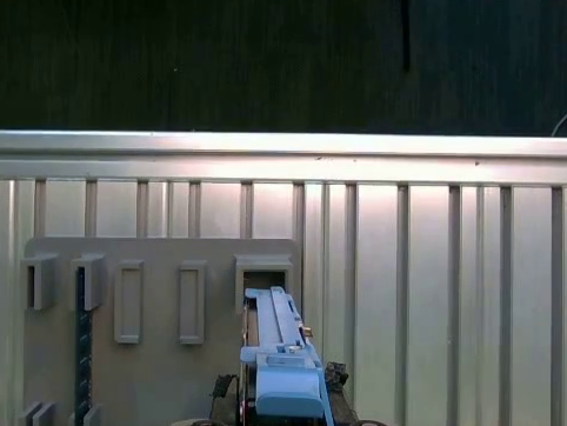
> i need the depth for the surface at <451, 294>
Give it in inches. Answer in a sentence.
It's roughly 14.3 inches from the lens.
> which one is more distant the surface at <254, 2> or the fixture @ <157, 266>
Answer in a sentence.
The surface at <254, 2> is farther.
> I'm checking: the surface at <97, 115> further than 30 inches from the camera?
Yes.
> How far off is the surface at <88, 70> from whoever took this picture in inches? Tell me briefly.
Roughly 44.5 inches.
